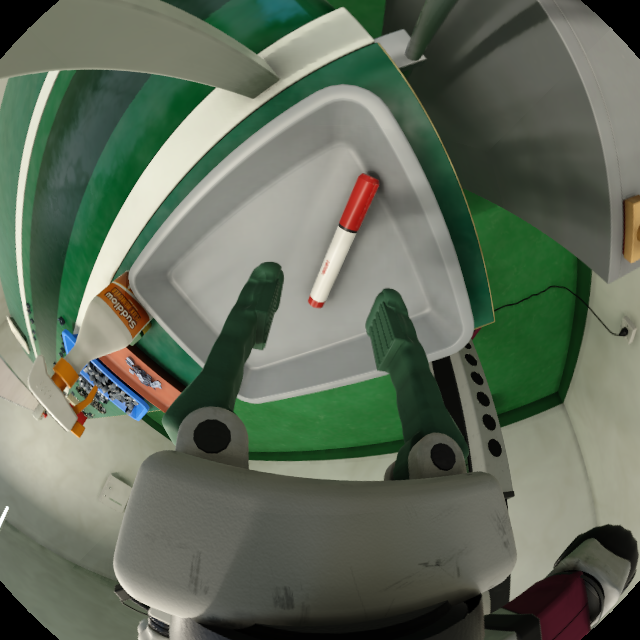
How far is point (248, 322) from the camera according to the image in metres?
0.092

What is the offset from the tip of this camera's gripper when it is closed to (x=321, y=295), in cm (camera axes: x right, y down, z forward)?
(-0.3, -1.3, 10.4)

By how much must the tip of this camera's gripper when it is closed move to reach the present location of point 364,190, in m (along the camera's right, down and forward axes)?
(0.030, -0.088, 0.035)

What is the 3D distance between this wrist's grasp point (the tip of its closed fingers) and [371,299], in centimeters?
12.7

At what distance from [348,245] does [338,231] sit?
0.049 ft

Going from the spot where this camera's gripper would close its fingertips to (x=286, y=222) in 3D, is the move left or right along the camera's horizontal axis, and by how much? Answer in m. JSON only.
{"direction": "left", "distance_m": 0.035}

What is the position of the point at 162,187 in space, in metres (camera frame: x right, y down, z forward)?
(-0.172, -0.145, 0.207)

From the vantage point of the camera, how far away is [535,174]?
0.190 meters

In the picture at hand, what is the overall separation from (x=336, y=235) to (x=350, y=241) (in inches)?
0.51

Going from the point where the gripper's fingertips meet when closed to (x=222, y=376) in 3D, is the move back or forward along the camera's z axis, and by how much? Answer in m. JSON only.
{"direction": "back", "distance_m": 0.066}

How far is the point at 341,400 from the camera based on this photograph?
167.4 cm

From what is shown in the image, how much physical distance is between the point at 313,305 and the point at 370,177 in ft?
0.437

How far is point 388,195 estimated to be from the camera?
17.7 centimetres

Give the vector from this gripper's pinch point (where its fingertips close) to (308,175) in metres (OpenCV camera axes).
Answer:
(-0.014, -0.111, 0.050)

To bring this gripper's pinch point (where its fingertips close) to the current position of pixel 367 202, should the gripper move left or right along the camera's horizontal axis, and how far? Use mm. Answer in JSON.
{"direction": "right", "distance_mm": 33}

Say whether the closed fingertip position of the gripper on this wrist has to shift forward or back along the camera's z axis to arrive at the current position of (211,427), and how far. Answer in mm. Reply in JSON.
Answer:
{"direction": "back", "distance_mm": 83}

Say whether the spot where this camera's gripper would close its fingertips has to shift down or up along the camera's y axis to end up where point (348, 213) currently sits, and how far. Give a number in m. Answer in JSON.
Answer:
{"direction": "up", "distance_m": 0.074}

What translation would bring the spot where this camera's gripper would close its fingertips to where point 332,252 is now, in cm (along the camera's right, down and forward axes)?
(0.7, -4.7, 7.5)

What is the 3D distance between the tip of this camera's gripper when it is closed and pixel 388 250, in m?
0.113

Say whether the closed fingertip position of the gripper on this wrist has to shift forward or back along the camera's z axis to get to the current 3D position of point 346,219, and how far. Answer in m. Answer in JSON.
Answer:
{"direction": "forward", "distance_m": 0.054}
